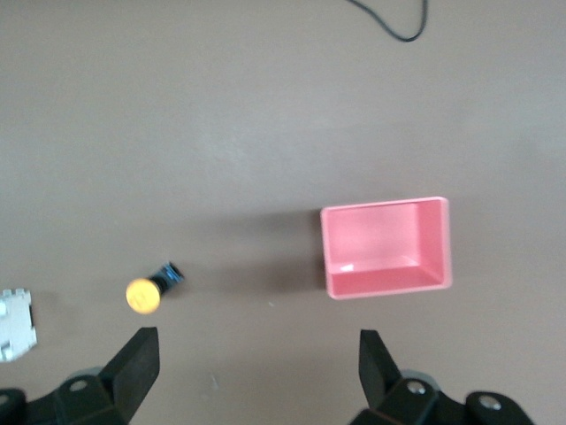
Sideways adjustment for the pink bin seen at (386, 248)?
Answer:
From here, 15.1 cm right.
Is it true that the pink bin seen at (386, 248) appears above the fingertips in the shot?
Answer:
Yes.
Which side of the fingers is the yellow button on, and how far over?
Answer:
It comes to 14.9 cm left.
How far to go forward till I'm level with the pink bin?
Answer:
Approximately 30.1 cm.
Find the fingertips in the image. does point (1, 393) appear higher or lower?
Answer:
Point (1, 393) is lower in the image.
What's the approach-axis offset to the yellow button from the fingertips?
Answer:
21.9 cm more.
